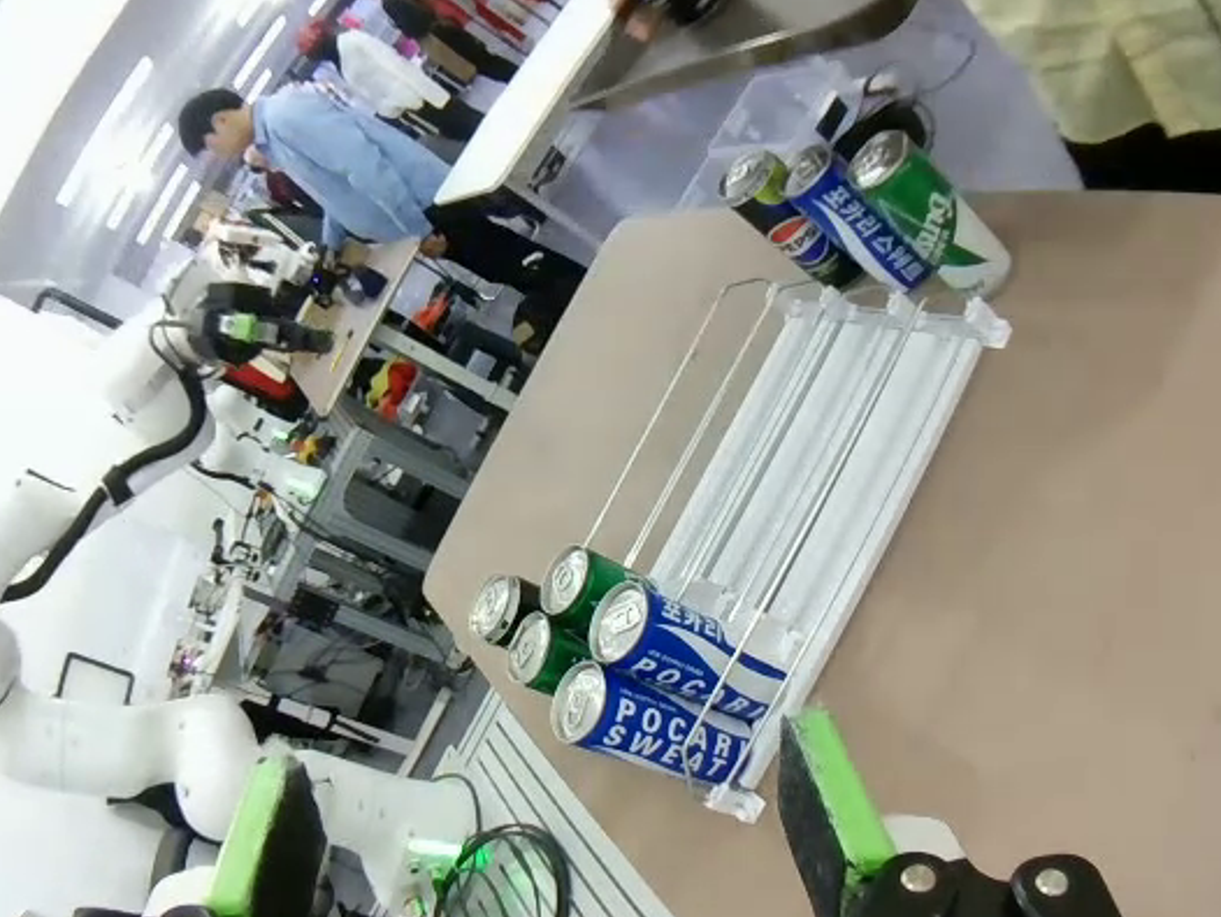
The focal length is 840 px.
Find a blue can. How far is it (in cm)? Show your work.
Location: (648, 639)
Endpoints: (667, 691), (704, 616)
Span in pixels = √((704 - 667)² + (691 - 616)²) = 84 px
True span ≈ 5.3 cm
Distance from the camera = focal length · true span / span in pixels = 840 · 5.3 / 84 = 53.0 cm
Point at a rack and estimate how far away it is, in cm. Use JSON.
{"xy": [788, 514], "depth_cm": 62.2}
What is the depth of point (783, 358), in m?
0.704
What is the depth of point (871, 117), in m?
2.258
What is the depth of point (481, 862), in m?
0.993
